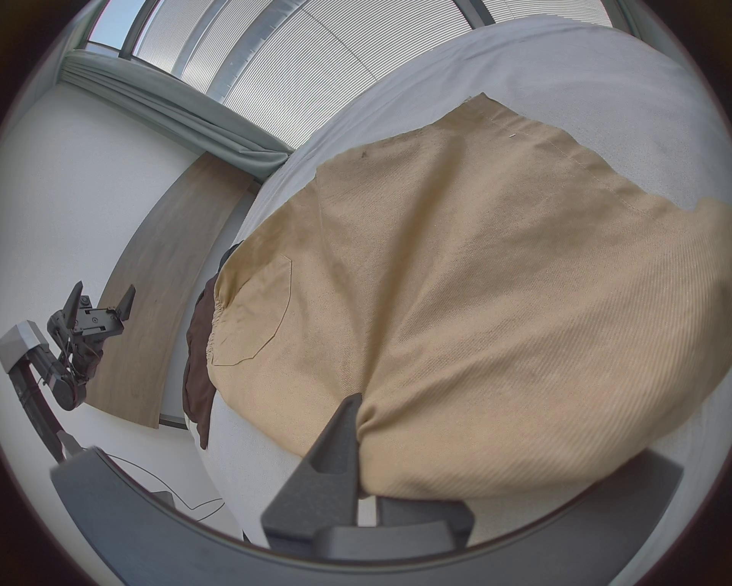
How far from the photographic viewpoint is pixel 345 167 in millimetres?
170

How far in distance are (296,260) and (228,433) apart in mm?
275

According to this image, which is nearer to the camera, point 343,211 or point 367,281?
point 367,281

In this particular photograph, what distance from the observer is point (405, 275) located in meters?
0.131

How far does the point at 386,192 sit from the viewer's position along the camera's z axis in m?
0.156

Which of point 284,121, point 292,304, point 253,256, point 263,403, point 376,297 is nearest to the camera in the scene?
point 376,297

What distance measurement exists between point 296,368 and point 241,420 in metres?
0.142

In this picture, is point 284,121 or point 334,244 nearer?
point 334,244

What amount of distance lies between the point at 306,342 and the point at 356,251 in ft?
0.298

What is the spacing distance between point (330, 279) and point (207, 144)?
1.376 metres

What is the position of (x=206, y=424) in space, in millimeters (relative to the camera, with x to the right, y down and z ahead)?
(-327, 270, 292)

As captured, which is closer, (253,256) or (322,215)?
(322,215)

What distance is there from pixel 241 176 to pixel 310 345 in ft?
4.720

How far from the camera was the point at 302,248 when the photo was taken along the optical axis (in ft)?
0.727

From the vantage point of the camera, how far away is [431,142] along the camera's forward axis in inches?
6.09

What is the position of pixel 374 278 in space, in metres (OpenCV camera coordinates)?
(0.006, -0.011, 0.133)

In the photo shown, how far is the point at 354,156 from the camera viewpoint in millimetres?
158

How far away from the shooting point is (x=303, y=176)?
1.452 ft

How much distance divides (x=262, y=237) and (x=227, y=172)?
1243 millimetres

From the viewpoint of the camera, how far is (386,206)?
0.150 metres

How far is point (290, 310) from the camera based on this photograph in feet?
0.698

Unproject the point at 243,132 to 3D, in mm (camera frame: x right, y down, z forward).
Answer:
(-708, -937, 832)

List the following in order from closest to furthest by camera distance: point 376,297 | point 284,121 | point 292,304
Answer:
point 376,297 → point 292,304 → point 284,121
